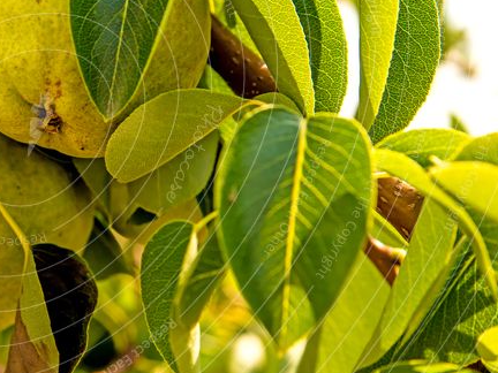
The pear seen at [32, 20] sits 40.1 centimetres from the camera.
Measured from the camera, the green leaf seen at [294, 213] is 34.4 centimetres away.
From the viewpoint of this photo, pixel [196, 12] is 41.5 centimetres away.
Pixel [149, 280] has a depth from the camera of 40.8 centimetres.
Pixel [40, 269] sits 44.9 centimetres from the camera.
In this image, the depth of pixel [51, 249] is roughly 45.4 centimetres.
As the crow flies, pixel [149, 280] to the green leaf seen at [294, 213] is 7.3 centimetres.
